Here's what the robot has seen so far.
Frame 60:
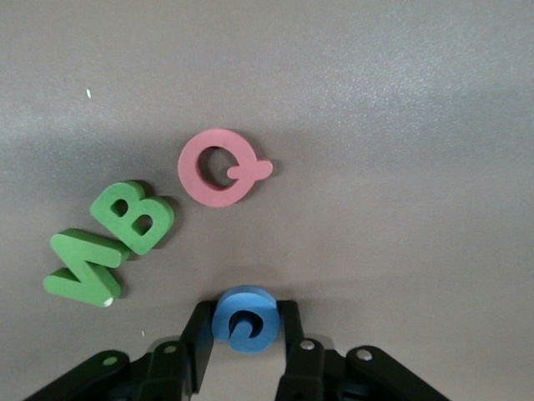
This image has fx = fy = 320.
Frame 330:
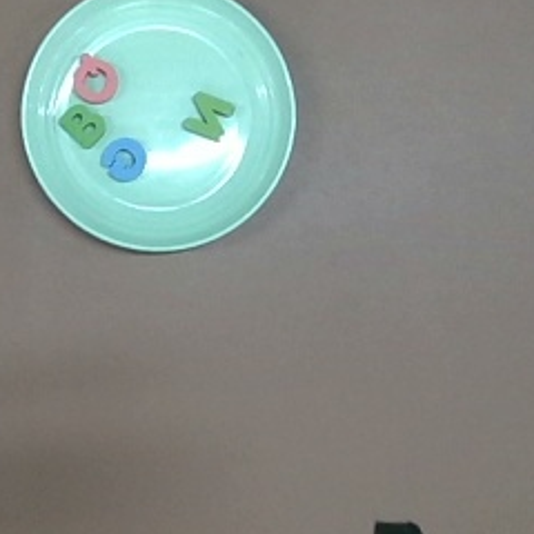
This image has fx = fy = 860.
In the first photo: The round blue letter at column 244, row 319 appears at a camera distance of 148mm.
